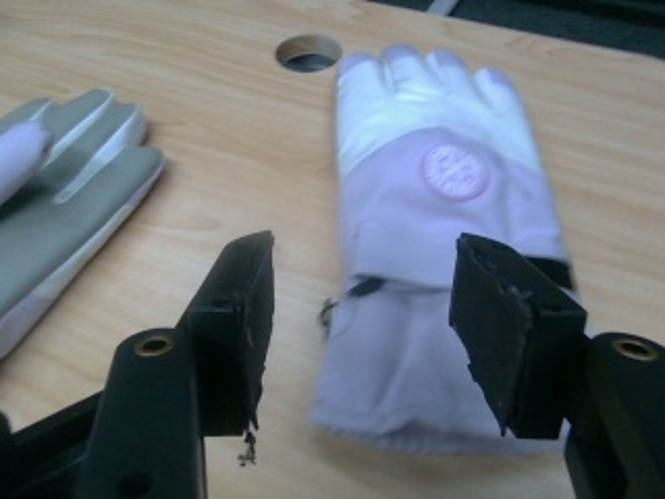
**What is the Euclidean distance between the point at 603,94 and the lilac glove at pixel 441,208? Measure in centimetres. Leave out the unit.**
19.1

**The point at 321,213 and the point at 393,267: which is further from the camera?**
point at 321,213

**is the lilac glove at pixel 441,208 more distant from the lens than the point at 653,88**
no

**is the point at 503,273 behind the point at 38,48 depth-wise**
no

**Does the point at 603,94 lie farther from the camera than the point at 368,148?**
yes

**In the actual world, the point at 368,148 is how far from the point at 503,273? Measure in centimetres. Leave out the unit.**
14.9

